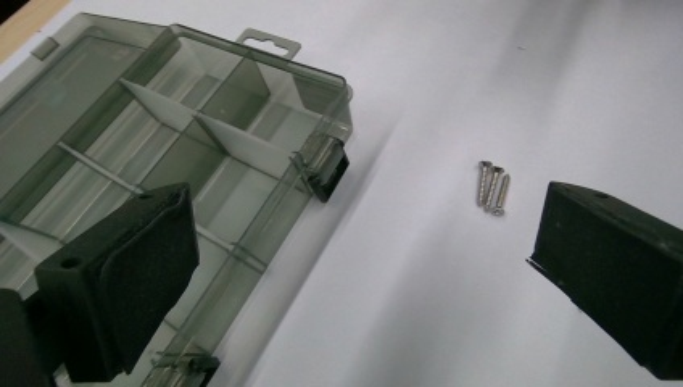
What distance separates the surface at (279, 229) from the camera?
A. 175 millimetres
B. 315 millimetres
A
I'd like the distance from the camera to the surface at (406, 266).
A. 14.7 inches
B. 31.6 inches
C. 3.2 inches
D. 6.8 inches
D
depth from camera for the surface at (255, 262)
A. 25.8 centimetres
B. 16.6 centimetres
B
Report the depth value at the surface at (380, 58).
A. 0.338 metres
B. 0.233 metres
B
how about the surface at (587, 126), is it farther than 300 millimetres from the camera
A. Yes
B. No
B
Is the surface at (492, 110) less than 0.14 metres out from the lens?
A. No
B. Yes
A
